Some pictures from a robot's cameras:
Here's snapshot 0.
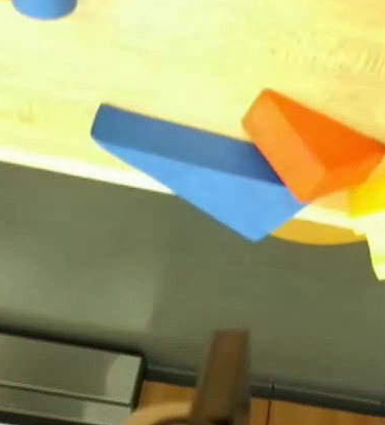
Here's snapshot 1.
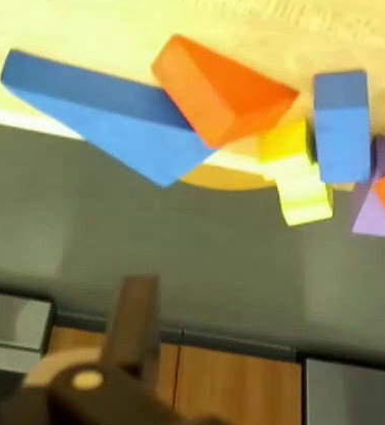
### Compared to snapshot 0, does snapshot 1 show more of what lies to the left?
No.

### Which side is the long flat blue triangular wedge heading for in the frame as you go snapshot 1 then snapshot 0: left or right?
Right.

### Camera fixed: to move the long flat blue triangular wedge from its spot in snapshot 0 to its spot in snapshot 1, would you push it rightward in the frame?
No.

